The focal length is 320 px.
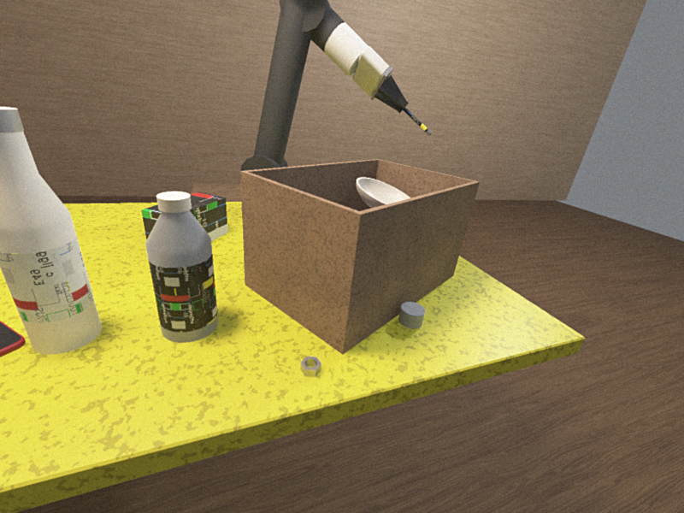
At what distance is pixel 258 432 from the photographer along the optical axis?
0.953ft

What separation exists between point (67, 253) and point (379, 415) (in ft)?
3.562

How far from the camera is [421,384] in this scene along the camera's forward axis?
352 millimetres

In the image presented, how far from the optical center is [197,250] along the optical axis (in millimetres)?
330

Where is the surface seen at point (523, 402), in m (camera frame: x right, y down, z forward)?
(0.712, 0.571, 1.264)

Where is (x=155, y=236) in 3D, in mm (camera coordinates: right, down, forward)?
(-186, -20, 320)

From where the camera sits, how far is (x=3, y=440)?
251mm

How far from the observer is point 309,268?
37.1 centimetres

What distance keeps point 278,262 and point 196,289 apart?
0.340 feet

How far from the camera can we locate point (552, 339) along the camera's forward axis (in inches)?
17.27

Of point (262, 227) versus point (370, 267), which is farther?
point (262, 227)

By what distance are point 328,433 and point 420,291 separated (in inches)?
31.63

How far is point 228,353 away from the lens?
0.357 meters

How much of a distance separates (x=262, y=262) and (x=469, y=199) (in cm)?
33.0

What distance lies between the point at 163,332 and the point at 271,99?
0.502 metres

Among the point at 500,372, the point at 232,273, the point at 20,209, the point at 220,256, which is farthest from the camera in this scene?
the point at 220,256

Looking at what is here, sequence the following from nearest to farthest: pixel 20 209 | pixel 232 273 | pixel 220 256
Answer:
pixel 20 209 < pixel 232 273 < pixel 220 256

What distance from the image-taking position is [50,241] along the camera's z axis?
295mm

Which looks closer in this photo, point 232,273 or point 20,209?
point 20,209

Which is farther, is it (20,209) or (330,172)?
(330,172)

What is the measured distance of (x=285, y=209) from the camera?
1.221 feet

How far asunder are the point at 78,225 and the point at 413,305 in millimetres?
646

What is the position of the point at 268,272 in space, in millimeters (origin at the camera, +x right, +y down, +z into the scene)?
(-98, 21, 432)
